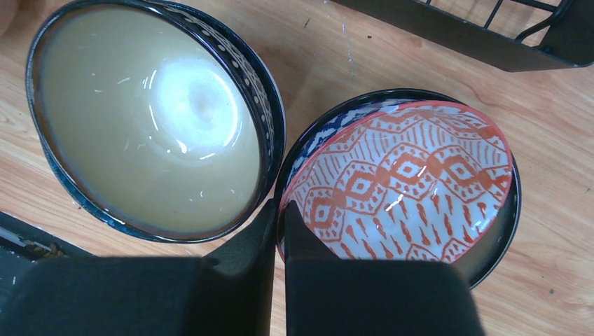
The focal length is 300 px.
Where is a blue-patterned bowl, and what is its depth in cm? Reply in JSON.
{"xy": [213, 35], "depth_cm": 11.0}
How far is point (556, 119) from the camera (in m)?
0.20
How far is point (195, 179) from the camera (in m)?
0.17
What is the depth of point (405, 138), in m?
0.15
